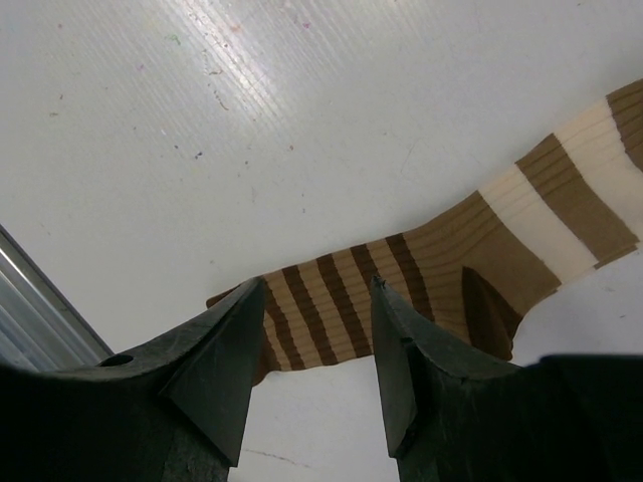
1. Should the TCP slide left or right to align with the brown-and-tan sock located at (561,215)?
Right for the brown-and-tan sock located at (561,215).
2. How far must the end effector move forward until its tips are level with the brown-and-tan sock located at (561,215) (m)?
Roughly 0.066 m ahead of the tips.
